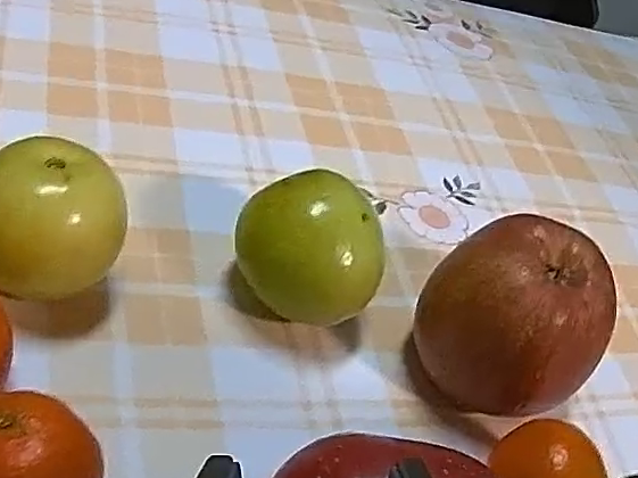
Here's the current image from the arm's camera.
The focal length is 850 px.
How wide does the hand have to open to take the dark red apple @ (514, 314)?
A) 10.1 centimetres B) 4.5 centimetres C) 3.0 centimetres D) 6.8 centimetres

D

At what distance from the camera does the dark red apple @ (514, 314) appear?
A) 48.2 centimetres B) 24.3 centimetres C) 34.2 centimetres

B

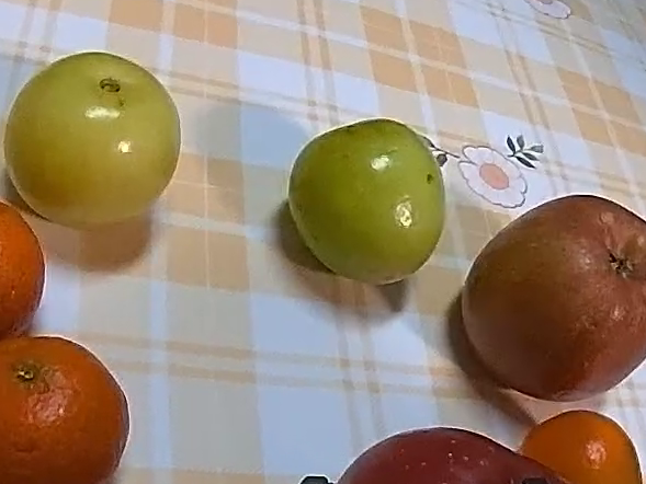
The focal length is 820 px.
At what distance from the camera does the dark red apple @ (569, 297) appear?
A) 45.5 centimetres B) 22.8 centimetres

B

